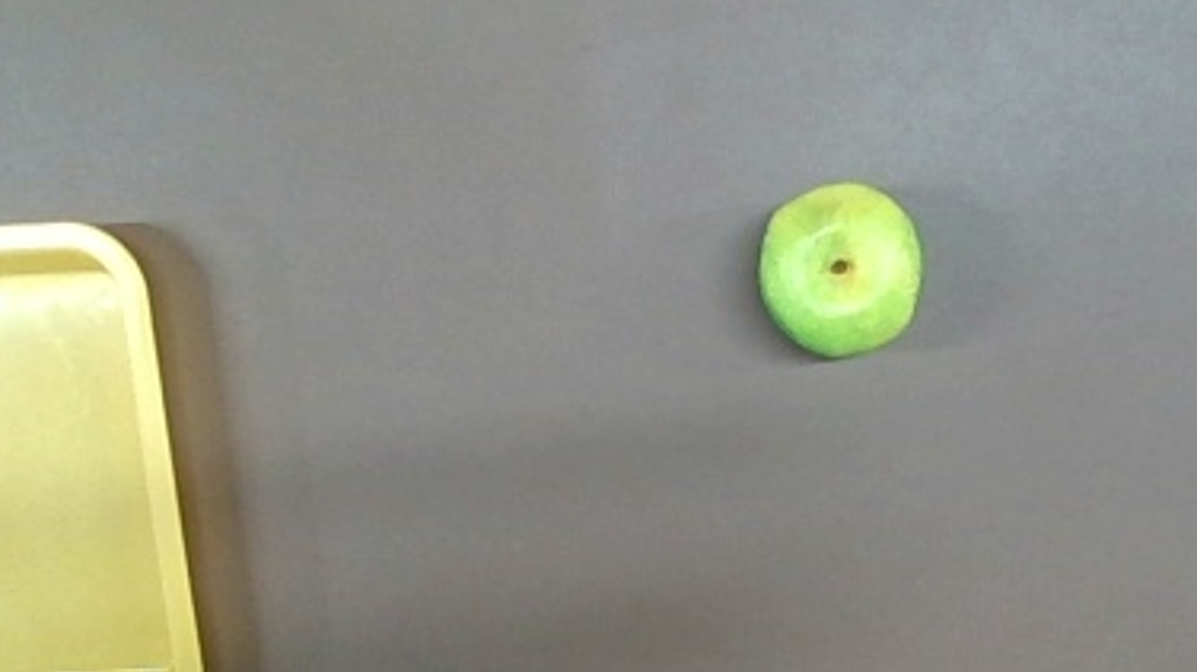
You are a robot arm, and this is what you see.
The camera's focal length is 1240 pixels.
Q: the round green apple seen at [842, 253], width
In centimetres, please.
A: Around 7.3 centimetres.
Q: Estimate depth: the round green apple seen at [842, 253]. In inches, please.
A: Around 21.5 inches.
